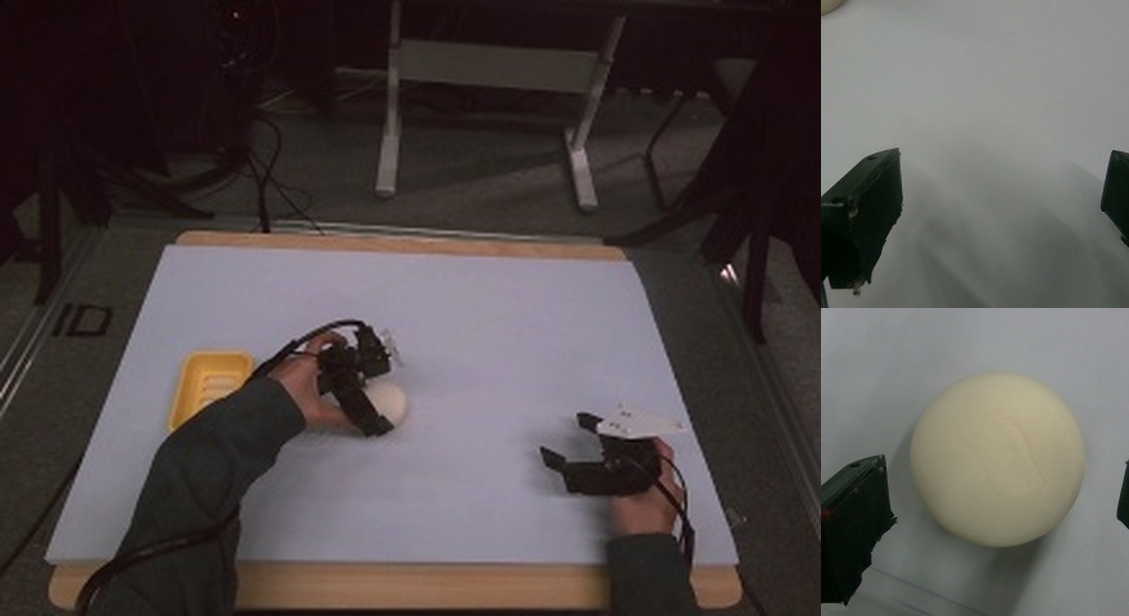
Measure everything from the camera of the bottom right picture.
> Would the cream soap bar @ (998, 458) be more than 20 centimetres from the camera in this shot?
Nope.
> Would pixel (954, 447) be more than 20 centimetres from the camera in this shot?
Nope.
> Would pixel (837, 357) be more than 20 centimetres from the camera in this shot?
Nope.
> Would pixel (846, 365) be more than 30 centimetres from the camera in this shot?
Nope.
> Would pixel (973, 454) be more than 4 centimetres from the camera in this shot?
Yep.
